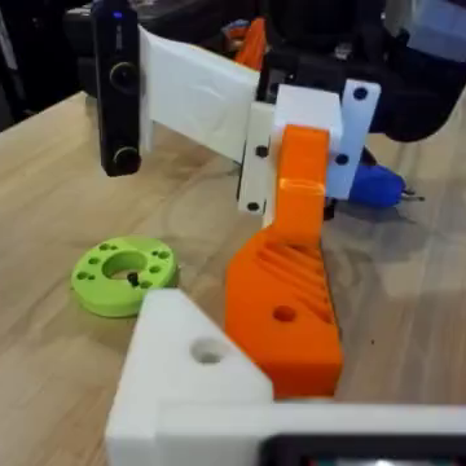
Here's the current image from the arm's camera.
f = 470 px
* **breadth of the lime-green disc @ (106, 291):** 87 mm
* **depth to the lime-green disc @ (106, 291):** 379 mm
